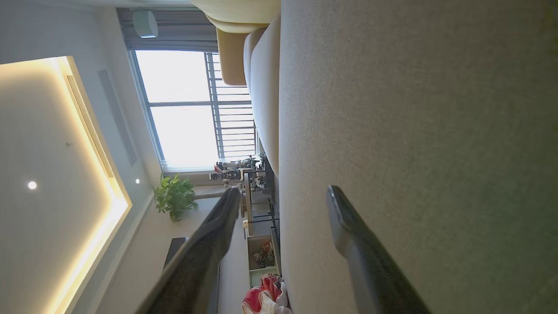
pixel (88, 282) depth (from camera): 97.0 in.
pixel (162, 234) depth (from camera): 135.0 in.
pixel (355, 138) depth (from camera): 6.4 in.
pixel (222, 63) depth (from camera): 105.5 in.
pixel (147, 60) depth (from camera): 136.3 in.
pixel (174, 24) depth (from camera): 121.3 in.
